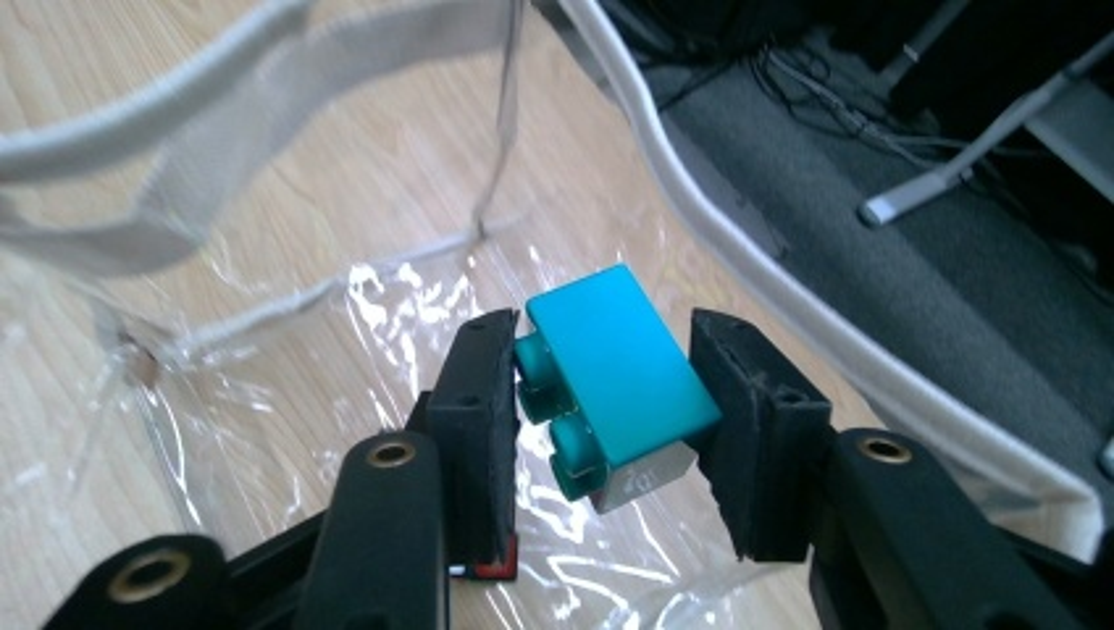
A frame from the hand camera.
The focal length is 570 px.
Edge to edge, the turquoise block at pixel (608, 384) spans 2.8 centimeters.
